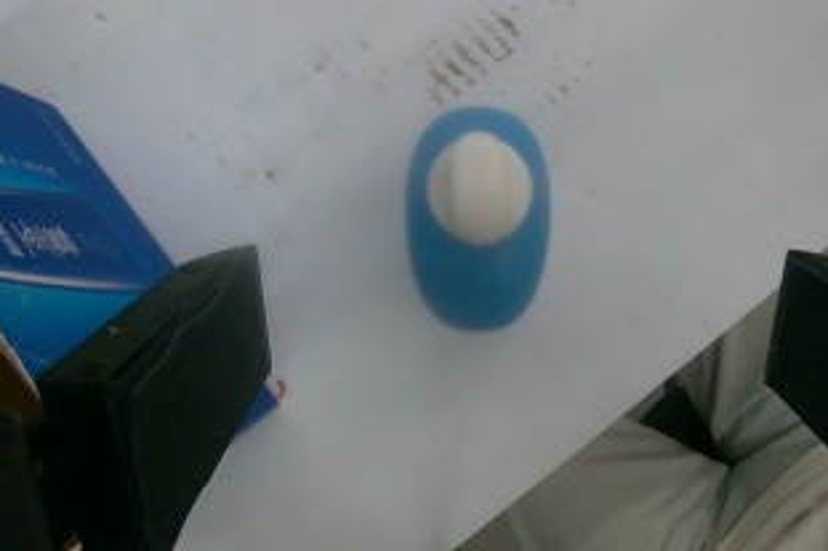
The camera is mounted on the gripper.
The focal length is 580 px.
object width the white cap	0.031m
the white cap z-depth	0.174m
